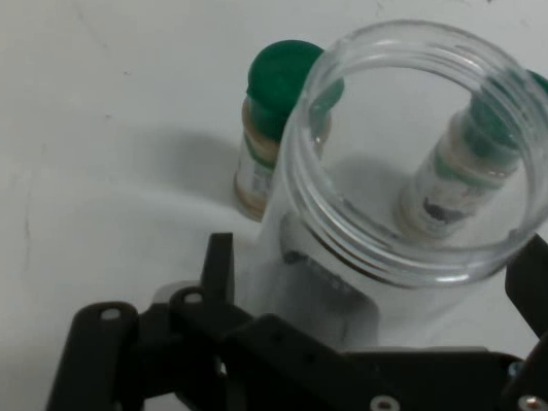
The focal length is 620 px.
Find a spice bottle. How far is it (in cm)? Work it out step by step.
Position in the image: (472, 161)
Edges: (432, 152), (490, 198)
Span in pixels = sqrt((490 - 432)**2 + (198 - 152)**2) = 74 px
Physical span ~ 3.3 cm
Distance = focal length * physical span / span in pixels = 620 * 3.3 / 74 = 27.6 cm
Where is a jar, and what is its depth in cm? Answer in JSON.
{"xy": [406, 82], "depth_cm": 37.5}
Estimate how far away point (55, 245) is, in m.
0.303
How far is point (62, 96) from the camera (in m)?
0.344
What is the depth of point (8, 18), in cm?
36.5
